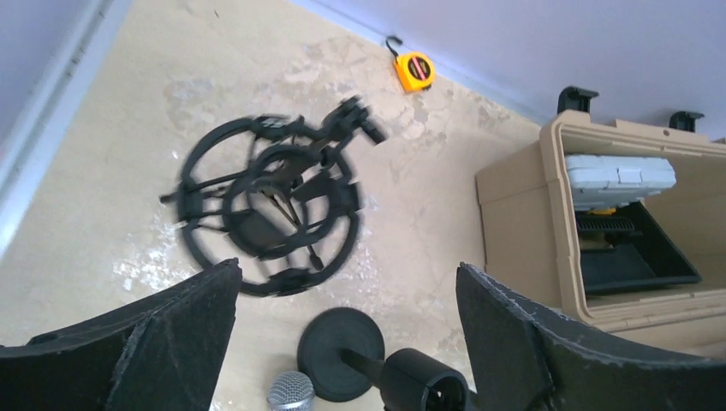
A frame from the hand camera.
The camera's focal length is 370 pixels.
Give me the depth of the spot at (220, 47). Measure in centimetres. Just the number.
46.9
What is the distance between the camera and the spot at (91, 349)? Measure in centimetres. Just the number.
6.5
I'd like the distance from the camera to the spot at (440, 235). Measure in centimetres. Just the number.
54.1
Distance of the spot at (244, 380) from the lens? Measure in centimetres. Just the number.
40.9
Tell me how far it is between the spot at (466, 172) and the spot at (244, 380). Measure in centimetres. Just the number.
42.2
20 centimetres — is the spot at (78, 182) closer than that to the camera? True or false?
false
